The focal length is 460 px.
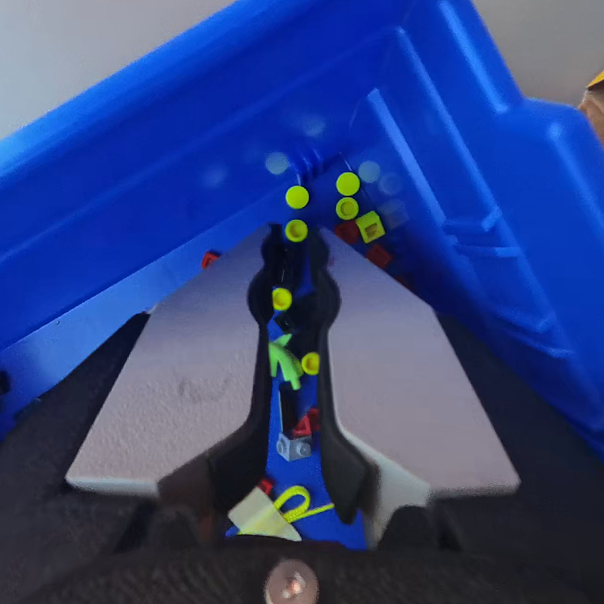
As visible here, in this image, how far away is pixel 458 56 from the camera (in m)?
0.070

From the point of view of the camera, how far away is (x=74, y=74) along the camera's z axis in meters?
0.154

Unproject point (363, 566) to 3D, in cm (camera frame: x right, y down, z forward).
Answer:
(0.7, 2.9, 5.4)

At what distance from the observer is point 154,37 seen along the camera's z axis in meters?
0.152

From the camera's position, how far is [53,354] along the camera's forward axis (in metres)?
0.168

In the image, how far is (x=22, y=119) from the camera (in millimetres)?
157

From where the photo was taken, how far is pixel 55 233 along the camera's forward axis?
0.289 ft

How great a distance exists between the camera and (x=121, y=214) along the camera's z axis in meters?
0.097

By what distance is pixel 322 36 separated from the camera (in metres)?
0.068

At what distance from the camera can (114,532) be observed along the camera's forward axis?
0.061 m
